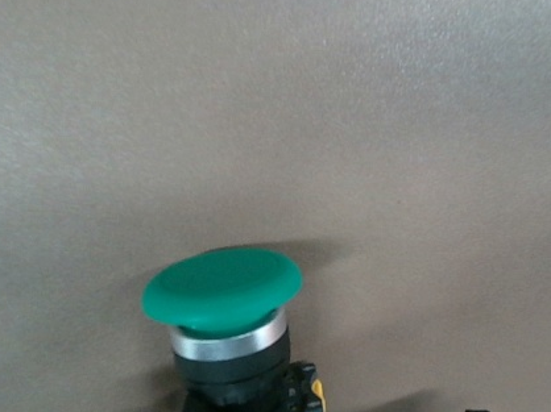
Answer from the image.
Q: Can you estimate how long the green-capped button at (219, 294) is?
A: 3.8 centimeters.
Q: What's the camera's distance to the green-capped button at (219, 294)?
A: 12.4 centimeters.
